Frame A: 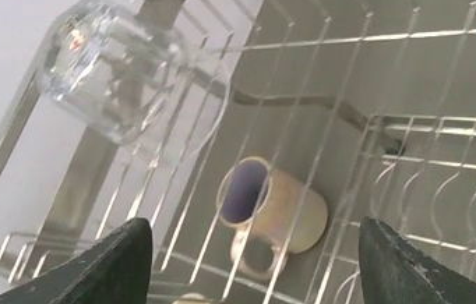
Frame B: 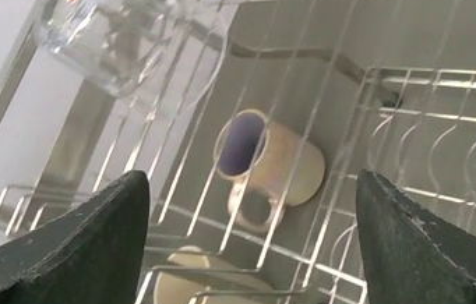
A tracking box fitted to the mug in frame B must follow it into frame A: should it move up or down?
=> Down
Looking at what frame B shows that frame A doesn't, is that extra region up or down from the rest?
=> Down
